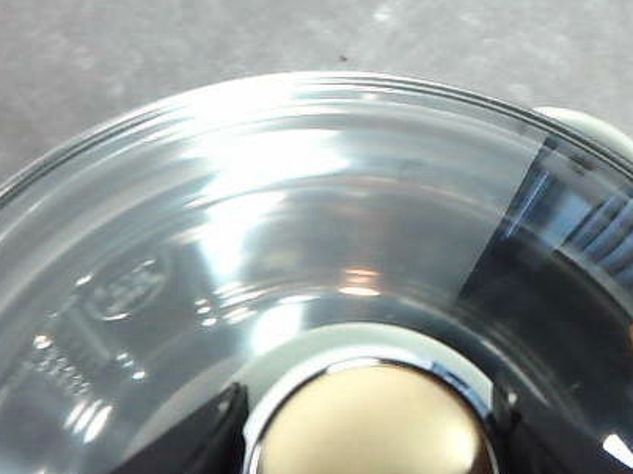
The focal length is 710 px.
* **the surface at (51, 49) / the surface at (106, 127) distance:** 0.25 meters
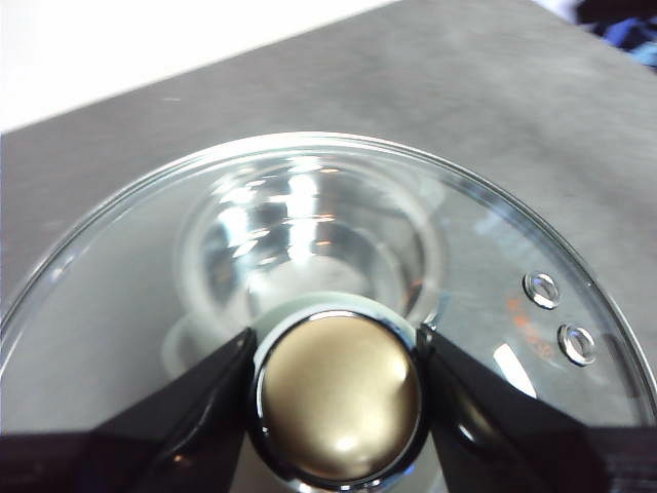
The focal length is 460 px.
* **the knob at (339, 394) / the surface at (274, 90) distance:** 0.71 meters
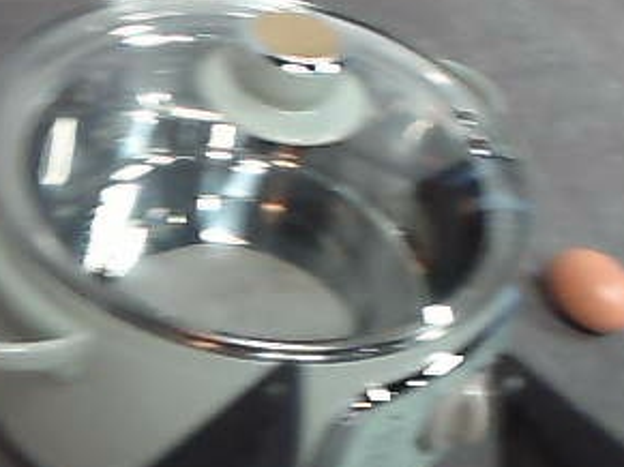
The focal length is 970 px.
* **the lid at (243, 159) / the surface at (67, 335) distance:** 0.19 meters
